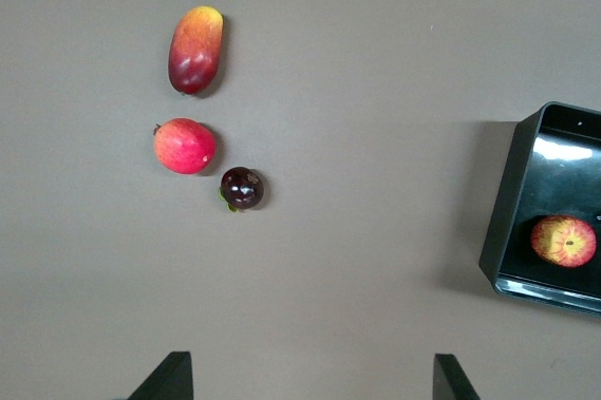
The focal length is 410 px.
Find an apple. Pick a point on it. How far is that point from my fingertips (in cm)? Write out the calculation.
Where the fingertips would meet: at (312, 374), depth ≈ 16.4 cm
Apple: at (563, 239), depth ≈ 53.1 cm
Forward = object depth - fingertip depth = 53.1 - 16.4 = 36.7 cm
Right of the fingertips ≈ 30.4 cm
Down from the fingertips ≈ -3.7 cm
Total distance = sqrt(forward^2 + right^2 + down^2) = sqrt(36.7^2 + 30.4^2 + (-3.7)^2) = 47.8 cm
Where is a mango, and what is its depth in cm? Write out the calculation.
Position in the image: (198, 36)
Edge pixels: (189, 94), (200, 6)
Size in the image = sqrt((200 - 189)^2 + (94 - 6)^2) = 89 px
True size ≈ 11.7 cm
Depth = focal length * true size / size in the image = 410 * 11.7 / 89 = 53.9 cm
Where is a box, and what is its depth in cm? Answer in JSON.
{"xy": [575, 163], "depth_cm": 58.4}
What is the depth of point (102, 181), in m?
0.63
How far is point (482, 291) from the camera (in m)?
0.61
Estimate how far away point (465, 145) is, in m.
0.59
